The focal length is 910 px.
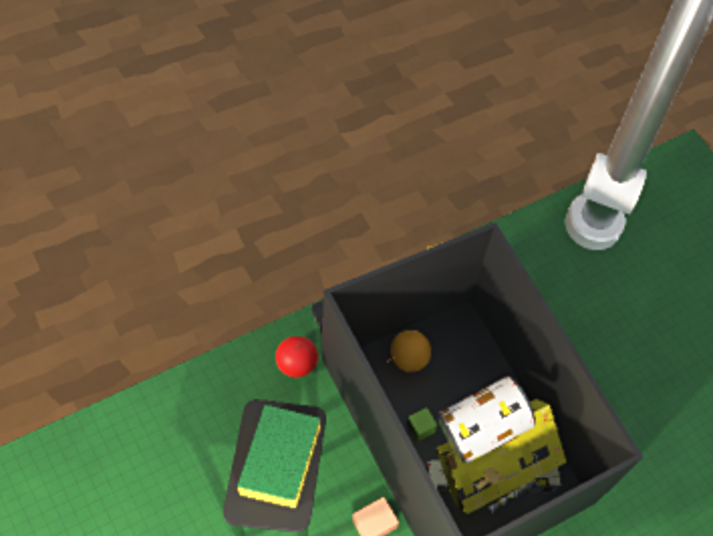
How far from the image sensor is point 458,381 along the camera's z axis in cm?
136.8

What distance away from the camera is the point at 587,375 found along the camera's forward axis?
114.4cm

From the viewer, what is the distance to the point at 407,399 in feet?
4.431

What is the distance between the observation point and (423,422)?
130.2 cm

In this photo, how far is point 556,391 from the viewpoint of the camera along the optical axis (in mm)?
1251

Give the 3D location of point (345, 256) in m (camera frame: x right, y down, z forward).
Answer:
(-0.020, -0.024, 2.322)

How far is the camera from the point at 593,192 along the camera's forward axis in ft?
4.572

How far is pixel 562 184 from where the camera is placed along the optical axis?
2466 mm

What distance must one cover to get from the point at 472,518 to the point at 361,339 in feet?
1.020

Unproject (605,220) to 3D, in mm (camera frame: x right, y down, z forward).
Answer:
(408, -77, 1453)

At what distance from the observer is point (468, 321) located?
1.420 metres

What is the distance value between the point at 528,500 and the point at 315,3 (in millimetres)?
1859

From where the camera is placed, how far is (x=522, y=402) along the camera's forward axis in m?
1.129

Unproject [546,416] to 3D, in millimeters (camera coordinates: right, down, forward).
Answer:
(264, 205, 1222)
